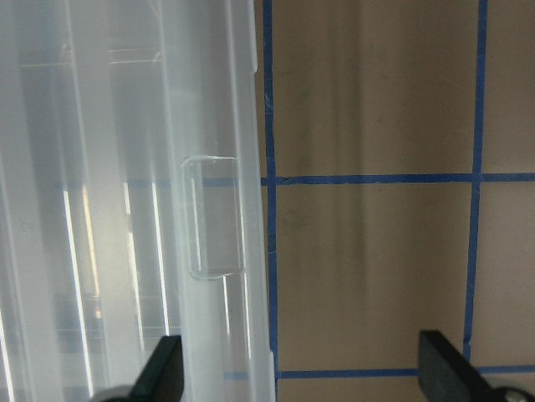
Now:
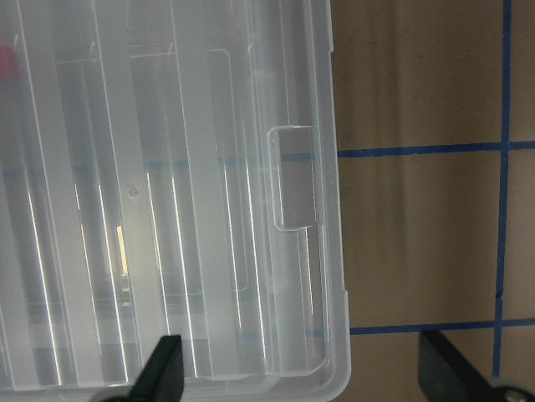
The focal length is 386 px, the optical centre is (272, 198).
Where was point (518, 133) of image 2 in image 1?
[491, 164]
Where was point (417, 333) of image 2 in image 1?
[376, 378]
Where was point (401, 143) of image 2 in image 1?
[363, 170]
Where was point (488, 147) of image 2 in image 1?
[458, 179]
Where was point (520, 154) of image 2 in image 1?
[493, 187]
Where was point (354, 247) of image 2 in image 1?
[308, 282]
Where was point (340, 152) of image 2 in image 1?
[294, 179]
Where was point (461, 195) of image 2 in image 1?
[427, 230]
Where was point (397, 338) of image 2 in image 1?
[354, 384]
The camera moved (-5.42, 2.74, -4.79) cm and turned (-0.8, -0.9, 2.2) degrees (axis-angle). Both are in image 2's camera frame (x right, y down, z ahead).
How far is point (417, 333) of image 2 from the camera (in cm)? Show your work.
In image 1: (376, 378)
Lens distortion: small
Corrected for the turn = (376, 378) rotated by (0.8, 0.9, -2.2) degrees = (389, 368)
Shift in y = 368 - 333 = 35 px
Pixels from centre = 368 - 198 = 170 px
Depth = (focal length * move down - pixels from centre * move ahead) / shift = (386 * 2.74 - 170 * (-4.79)) / 35 = (1057.64 - (-814.3)) / 35 = 1871.94 / 35 = 53.5 cm
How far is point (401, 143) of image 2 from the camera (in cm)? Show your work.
In image 1: (363, 170)
Lens distortion: small
Corrected for the turn = (363, 170) rotated by (0.8, 0.9, -2.2) degrees = (368, 161)
Shift in x = 368 - 401 = -33 px
Pixels from centre = 368 - 272 = 96 px
Depth = (focal length * move right - pixels from centre * move ahead) / shift = (386 * (-5.42) - 96 * (-4.79)) / (-33) = (-2092.12 - (-459.84)) / (-33) = -1632.28 / (-33) = 49.5 cm
